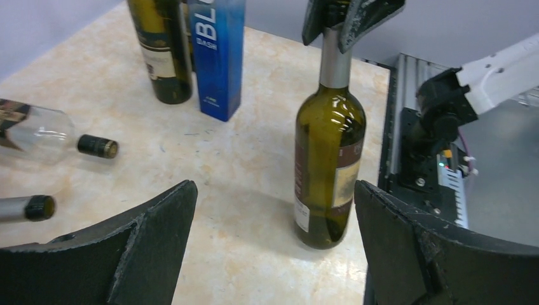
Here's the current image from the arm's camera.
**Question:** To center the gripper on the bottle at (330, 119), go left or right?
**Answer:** Right.

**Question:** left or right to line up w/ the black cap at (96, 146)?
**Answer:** Left.

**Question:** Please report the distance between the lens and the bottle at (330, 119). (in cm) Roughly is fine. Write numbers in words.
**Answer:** Twenty-six centimetres.

